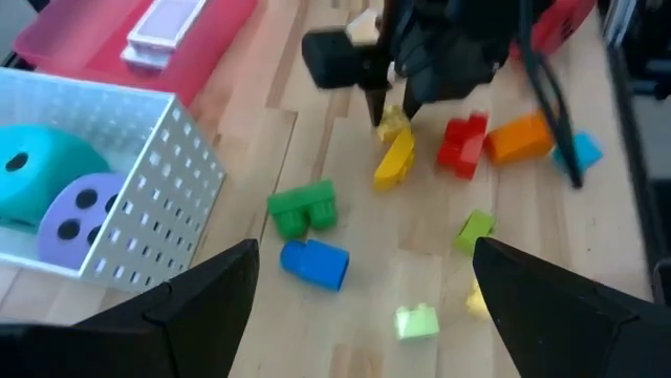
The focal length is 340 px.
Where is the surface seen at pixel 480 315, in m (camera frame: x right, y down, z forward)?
(0.122, 0.105, 0.288)

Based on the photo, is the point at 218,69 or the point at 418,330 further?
the point at 218,69

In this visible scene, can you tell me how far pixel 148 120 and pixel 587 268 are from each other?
420 mm

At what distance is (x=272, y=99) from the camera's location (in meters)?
0.408

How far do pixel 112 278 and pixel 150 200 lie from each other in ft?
0.193

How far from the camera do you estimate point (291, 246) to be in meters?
0.303

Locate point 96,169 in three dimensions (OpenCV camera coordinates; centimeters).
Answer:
(-23.5, -2.2, 32.7)

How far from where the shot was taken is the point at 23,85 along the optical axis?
0.284 m

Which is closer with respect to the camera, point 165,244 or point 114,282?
point 114,282

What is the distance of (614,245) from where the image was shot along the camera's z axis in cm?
32.1

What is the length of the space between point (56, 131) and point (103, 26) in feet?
0.827

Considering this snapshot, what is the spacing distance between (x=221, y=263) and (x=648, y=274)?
1.277 ft

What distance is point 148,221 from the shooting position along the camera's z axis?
0.252 m

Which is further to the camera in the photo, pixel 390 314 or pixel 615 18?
pixel 615 18

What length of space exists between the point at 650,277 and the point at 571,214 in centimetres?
8.1

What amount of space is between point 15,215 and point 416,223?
0.349 metres

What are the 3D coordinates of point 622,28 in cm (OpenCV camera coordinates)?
(36.1, -20.7, 42.8)

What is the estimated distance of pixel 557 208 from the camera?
0.339 meters

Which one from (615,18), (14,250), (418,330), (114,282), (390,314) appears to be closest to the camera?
(114,282)

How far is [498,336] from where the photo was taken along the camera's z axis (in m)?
0.291

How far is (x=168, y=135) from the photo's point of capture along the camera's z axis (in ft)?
0.843

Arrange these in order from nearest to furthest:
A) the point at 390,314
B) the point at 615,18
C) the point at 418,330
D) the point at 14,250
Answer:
the point at 418,330, the point at 390,314, the point at 14,250, the point at 615,18

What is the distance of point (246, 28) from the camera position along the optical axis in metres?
0.461
